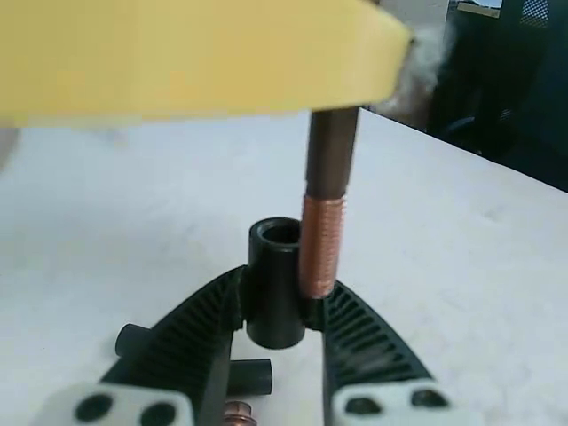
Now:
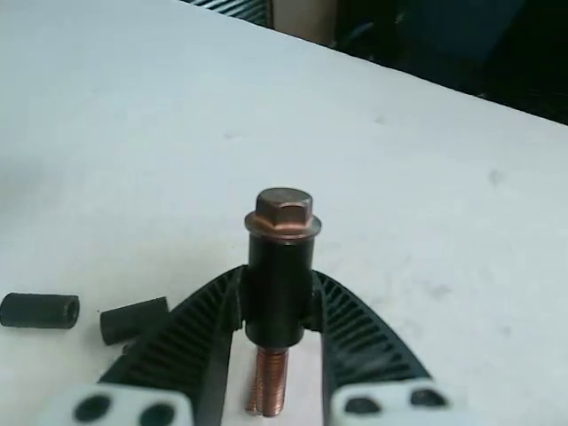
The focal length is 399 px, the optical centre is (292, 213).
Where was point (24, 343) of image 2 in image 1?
hidden
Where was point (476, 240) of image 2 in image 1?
out of view
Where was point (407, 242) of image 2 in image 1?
[523, 336]
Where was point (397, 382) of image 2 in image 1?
on the gripper
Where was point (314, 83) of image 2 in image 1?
[422, 155]
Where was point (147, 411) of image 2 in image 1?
on the gripper
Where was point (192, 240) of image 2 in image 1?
hidden
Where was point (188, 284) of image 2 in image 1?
hidden
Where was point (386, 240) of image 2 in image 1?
[499, 330]
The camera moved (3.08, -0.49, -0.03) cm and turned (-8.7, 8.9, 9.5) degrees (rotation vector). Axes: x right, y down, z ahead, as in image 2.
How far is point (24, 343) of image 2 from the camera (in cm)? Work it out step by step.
Same point in image 1: hidden, so can't triangulate
Estimated depth ≈ 21.5 cm
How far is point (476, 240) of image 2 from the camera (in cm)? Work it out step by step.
Same point in image 1: out of view, so can't triangulate
Estimated depth ≈ 28.7 cm
